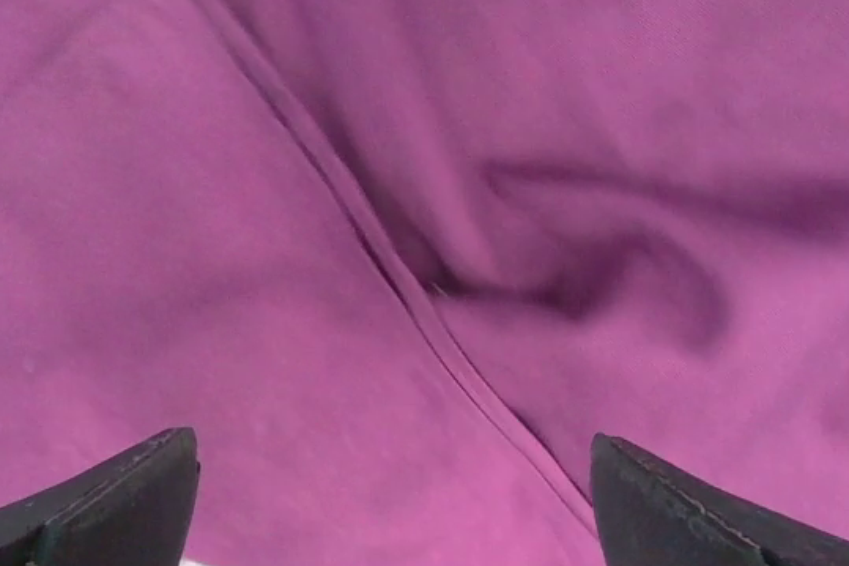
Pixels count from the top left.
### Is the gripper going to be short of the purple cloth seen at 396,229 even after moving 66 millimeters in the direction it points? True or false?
true

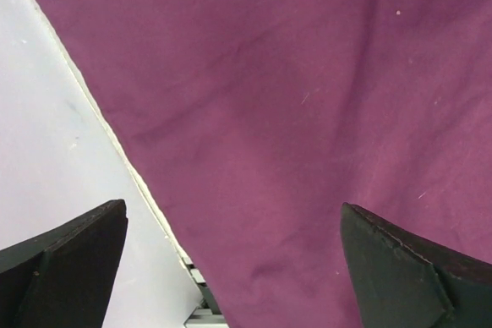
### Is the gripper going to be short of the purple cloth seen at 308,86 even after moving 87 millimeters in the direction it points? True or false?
true

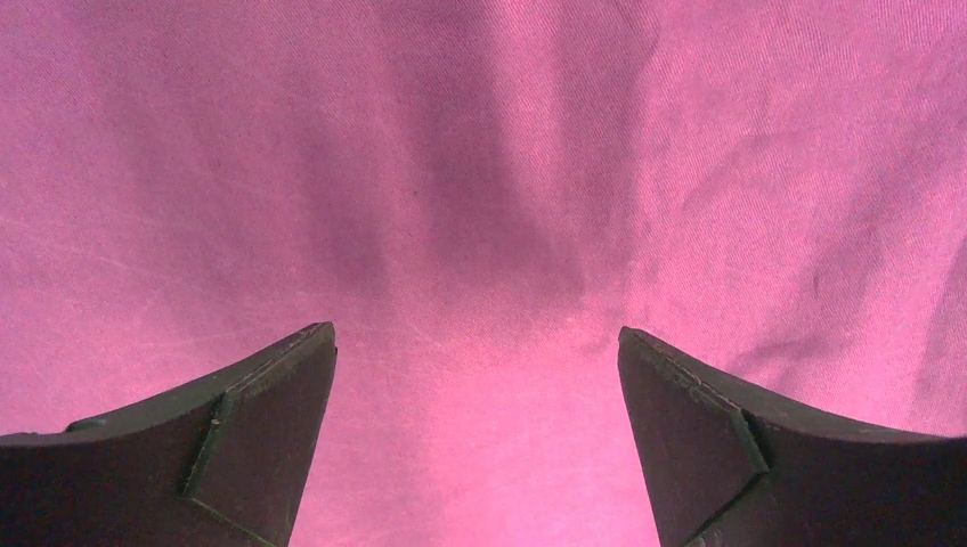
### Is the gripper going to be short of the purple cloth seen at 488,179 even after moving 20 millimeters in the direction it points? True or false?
true

